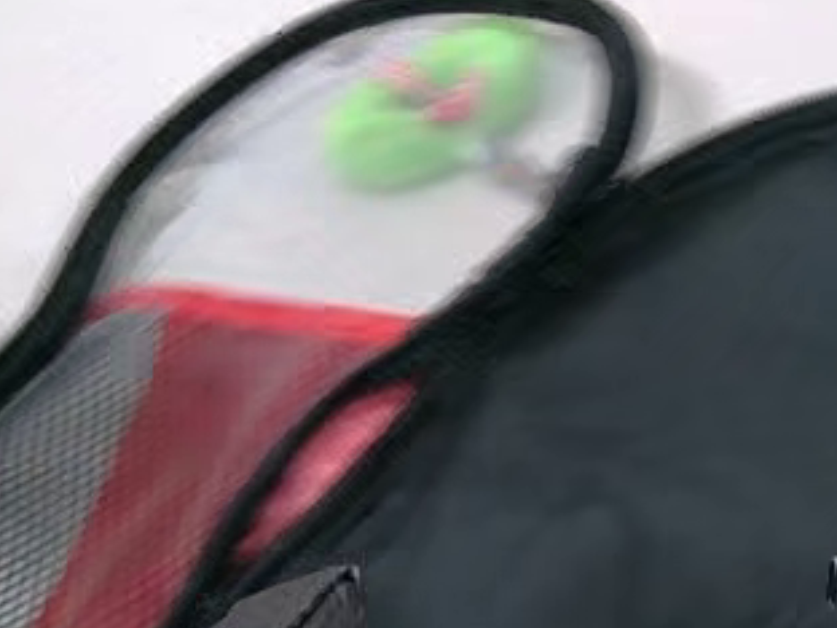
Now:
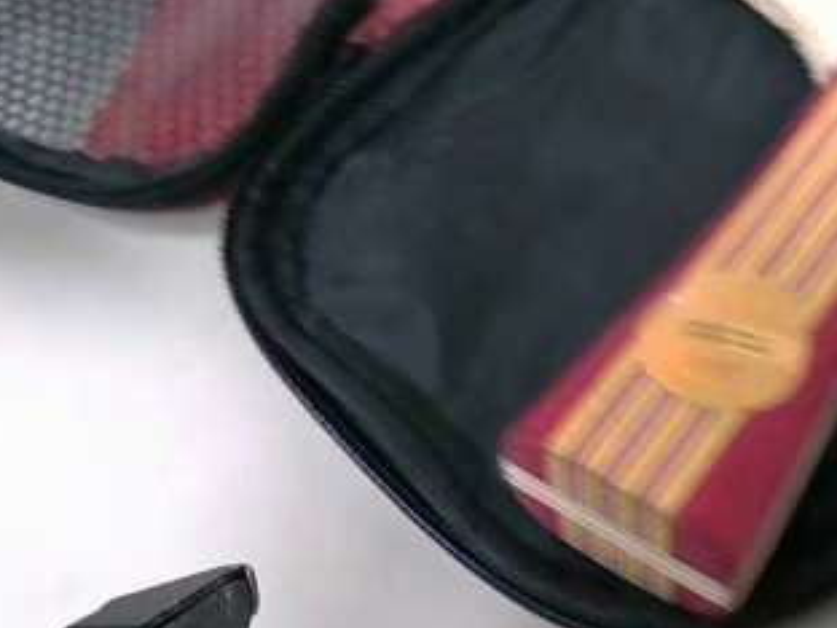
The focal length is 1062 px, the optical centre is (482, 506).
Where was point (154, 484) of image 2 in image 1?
out of view
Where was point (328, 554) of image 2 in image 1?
out of view
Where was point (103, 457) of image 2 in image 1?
out of view
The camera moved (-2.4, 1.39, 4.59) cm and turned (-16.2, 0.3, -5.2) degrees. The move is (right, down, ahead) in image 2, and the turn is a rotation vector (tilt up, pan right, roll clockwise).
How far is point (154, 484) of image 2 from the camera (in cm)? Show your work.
In image 1: out of view, so can't triangulate
Depth by eye ≈ 16.2 cm
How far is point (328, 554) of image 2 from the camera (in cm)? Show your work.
In image 1: out of view, so can't triangulate
Depth by eye ≈ 15.2 cm
